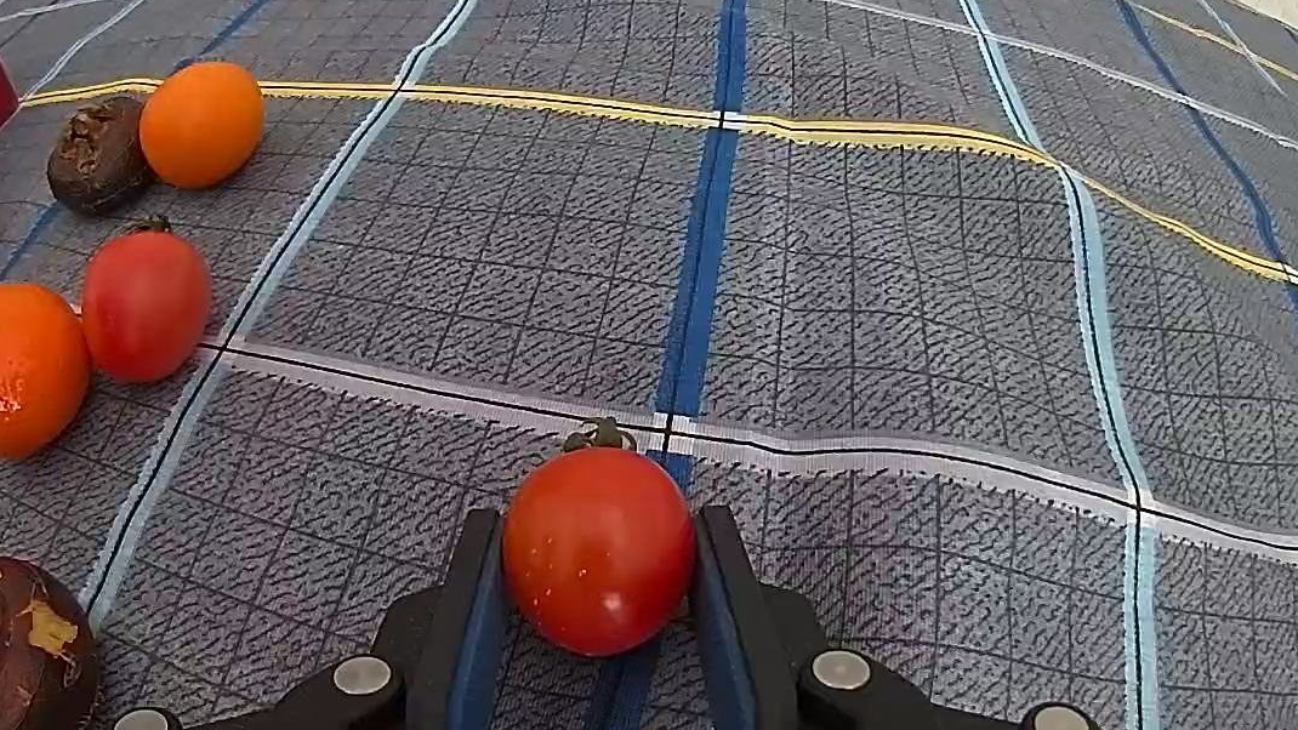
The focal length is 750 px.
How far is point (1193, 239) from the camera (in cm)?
17.6
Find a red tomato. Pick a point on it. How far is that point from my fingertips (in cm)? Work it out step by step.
Where the fingertips would meet: at (601, 546), depth ≈ 12.9 cm
Red tomato: at (598, 551), depth ≈ 10.0 cm
Forward = object depth − fingertip depth = 10.0 − 12.9 = -2.9 cm
Right of the fingertips ≈ -0.1 cm
Down from the fingertips ≈ -0.8 cm
Straight-line distance = √(forward² + right² + down²) = √((-2.9)² + (-0.1)² + (-0.8)²) = 3.0 cm
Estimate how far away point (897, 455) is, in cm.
13.7
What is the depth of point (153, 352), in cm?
14.2
